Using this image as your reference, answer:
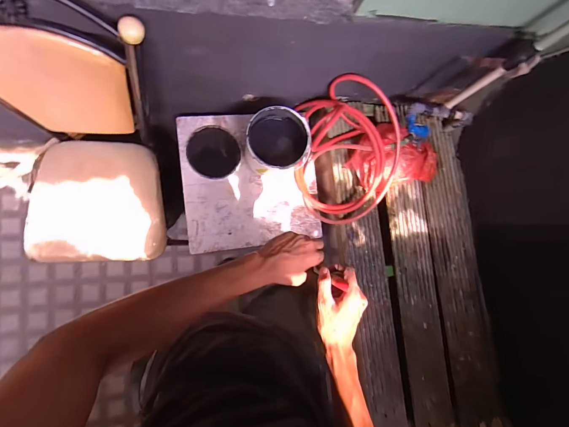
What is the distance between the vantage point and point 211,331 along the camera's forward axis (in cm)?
43.7

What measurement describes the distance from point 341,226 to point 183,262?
0.800m

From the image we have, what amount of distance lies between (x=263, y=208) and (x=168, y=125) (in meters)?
0.473

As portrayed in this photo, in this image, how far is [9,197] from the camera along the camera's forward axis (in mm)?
1274

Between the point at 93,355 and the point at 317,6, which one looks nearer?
the point at 93,355

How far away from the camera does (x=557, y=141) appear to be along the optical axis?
1.016m

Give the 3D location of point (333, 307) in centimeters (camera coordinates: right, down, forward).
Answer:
(7.7, 14.9, 46.9)

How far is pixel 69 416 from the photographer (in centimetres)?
23.4

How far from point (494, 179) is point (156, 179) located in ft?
4.641

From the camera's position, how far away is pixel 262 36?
72.4 centimetres

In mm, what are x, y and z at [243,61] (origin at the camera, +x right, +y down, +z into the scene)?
(-110, -403, 785)

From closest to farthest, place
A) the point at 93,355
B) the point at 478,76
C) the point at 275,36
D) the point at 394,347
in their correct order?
the point at 93,355 < the point at 275,36 < the point at 478,76 < the point at 394,347

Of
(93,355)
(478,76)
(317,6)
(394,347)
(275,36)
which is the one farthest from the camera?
(394,347)

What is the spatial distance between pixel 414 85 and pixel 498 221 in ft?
2.735

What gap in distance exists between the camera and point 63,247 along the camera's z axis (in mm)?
843

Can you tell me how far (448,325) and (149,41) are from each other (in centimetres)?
120.2

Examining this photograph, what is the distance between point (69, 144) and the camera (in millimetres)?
876

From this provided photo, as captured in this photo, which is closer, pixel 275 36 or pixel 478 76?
pixel 275 36

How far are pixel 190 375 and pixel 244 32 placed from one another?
0.722 metres

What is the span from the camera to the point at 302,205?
1.034 meters

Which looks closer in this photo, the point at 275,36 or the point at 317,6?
the point at 317,6

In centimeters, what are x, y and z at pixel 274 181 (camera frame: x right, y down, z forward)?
(-3.5, -10.9, 101.6)

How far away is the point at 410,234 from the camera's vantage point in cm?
102.0
